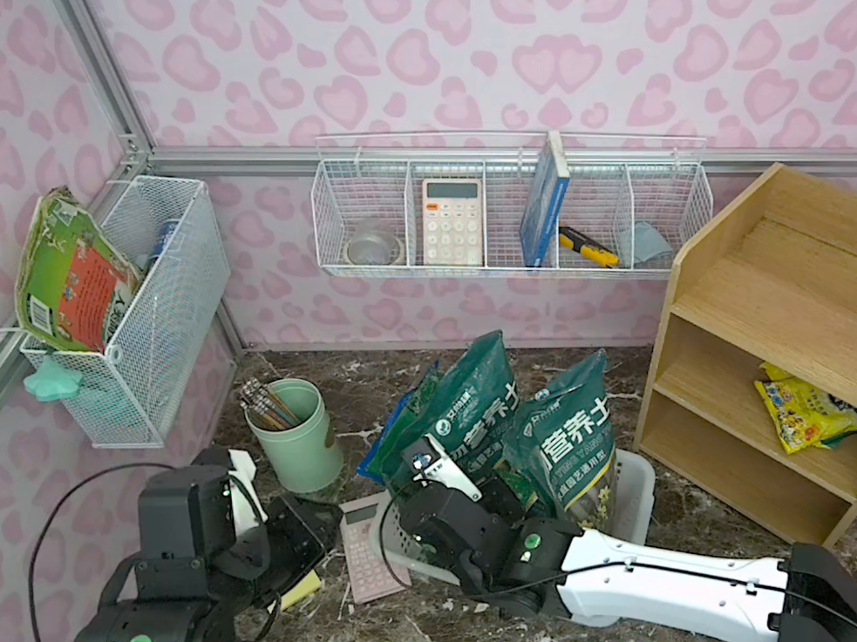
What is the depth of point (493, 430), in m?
0.824
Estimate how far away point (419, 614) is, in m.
0.906
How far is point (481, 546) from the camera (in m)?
0.597
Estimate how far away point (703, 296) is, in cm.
84.1
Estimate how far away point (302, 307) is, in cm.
120.9
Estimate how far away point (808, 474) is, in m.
0.853
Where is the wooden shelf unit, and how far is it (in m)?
(811, 334), 0.795 m
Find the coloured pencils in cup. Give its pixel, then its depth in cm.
(269, 408), 93.1 cm
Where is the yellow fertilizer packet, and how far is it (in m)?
(805, 416), 0.864 m
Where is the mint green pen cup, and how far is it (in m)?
(309, 457), 0.974 m
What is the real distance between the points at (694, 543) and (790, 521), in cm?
15.0
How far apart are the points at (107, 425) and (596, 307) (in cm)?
80.2
